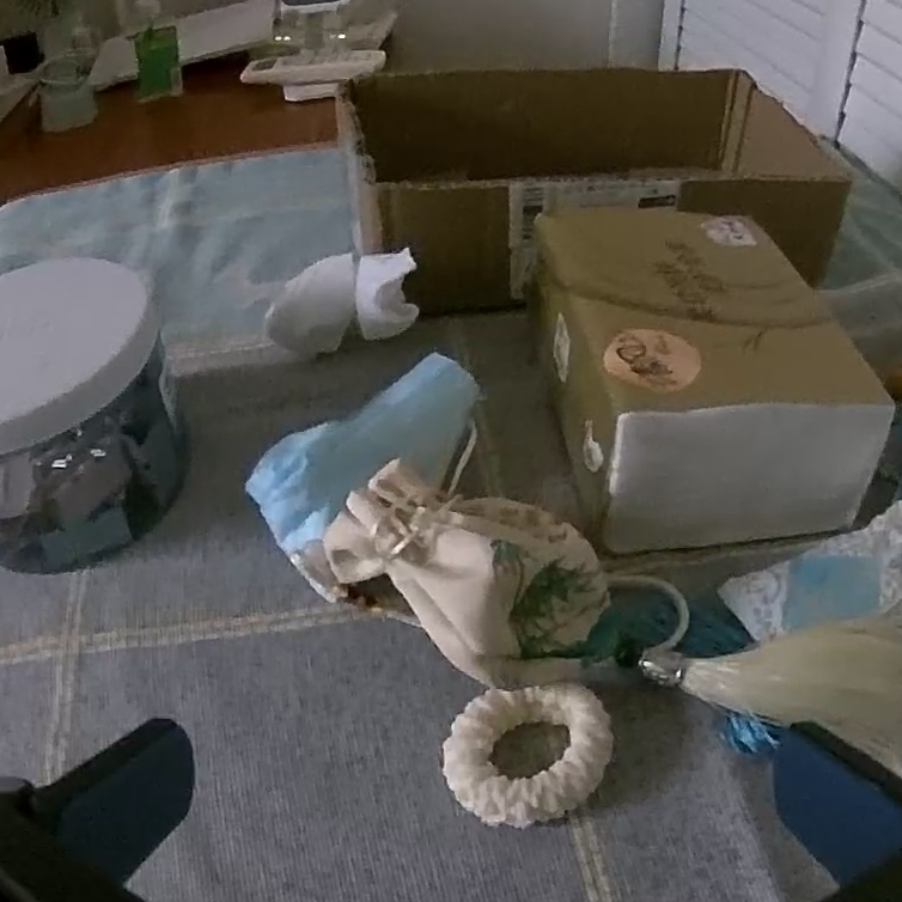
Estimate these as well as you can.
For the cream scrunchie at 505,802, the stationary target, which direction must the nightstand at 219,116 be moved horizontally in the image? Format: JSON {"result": "right"}
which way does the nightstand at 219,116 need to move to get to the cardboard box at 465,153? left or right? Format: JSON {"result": "right"}
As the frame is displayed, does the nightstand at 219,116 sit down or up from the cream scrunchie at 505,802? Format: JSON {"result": "up"}
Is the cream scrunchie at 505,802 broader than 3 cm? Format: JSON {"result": true}
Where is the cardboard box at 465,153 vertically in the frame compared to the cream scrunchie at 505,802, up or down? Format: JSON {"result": "up"}
